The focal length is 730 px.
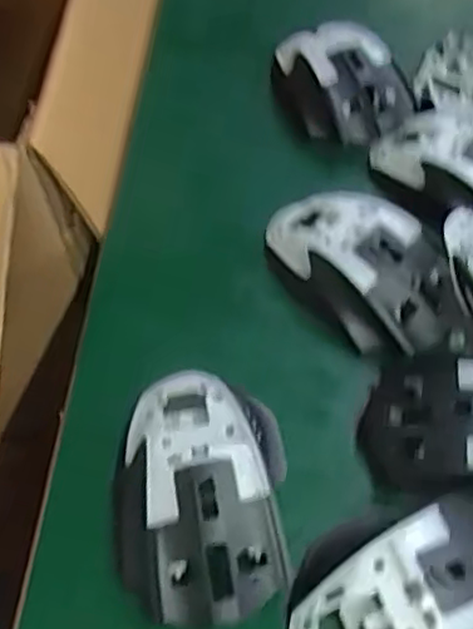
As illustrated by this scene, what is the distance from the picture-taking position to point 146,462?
0.33 metres

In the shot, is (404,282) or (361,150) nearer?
(404,282)

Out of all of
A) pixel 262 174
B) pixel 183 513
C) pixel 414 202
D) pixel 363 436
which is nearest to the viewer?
pixel 183 513

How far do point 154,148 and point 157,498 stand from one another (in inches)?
10.43

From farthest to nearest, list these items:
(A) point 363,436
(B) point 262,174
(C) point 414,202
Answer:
(B) point 262,174 > (C) point 414,202 > (A) point 363,436

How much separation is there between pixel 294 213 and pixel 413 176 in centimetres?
7.5

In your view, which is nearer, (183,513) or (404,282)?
(183,513)

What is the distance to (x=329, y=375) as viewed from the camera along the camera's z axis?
1.253 ft

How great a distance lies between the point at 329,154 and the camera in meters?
0.46

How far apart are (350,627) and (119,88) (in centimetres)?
35.1

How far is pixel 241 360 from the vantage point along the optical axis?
16.02 inches

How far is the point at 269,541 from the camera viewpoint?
1.046 feet

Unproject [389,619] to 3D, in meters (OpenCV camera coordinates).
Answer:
(0.064, 0.126, 0.302)

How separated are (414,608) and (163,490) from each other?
116 mm

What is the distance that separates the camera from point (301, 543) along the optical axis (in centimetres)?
34.5

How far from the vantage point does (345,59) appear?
44.5 centimetres

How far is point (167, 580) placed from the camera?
0.32 m

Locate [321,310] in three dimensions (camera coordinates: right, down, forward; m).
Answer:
(0.047, -0.003, 0.394)

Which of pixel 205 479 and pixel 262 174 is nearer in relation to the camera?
pixel 205 479

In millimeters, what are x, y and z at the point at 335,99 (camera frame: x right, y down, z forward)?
(61, -133, 439)

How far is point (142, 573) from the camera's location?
0.33 m

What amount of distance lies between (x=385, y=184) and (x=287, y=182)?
0.226 feet

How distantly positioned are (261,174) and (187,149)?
0.05 metres
